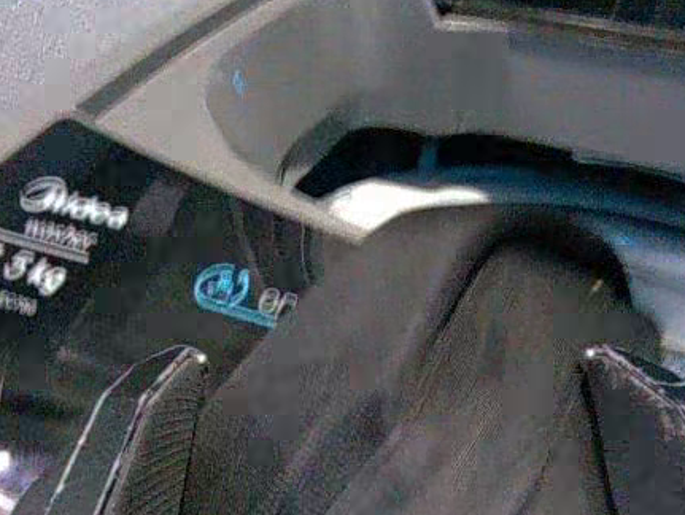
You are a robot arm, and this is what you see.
Input: Which one is closer to the lens, pixel x=433, y=250 or pixel x=108, y=162, in this image? Tell me briefly.
Output: Pixel x=433, y=250, I think.
Input: Pick the nearer of pixel x=154, y=305 and pixel x=544, y=13. Tell me briefly.
Output: Pixel x=154, y=305.
Input: Need to know the nearer one: pixel x=328, y=283 or pixel x=426, y=484. Tell me briefly.
Output: Pixel x=426, y=484 is nearer.
